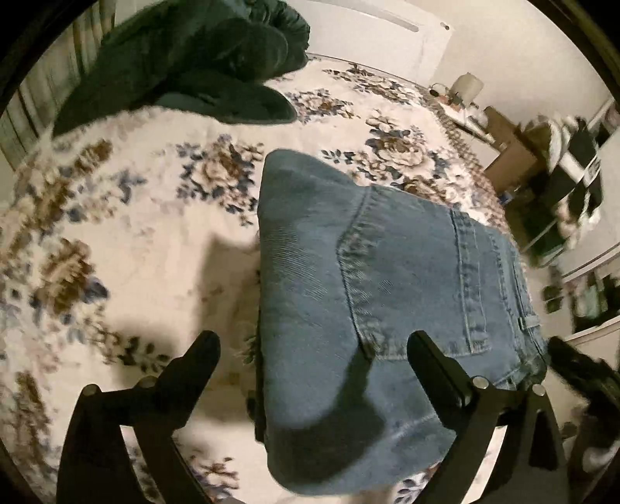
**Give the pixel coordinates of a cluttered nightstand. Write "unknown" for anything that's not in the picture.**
(465, 89)

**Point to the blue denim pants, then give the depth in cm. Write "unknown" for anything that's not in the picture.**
(372, 295), 14 cm

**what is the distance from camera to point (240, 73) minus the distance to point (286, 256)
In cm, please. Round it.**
Around 31 cm deeper.

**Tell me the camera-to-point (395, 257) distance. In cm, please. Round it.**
15 cm, roughly.

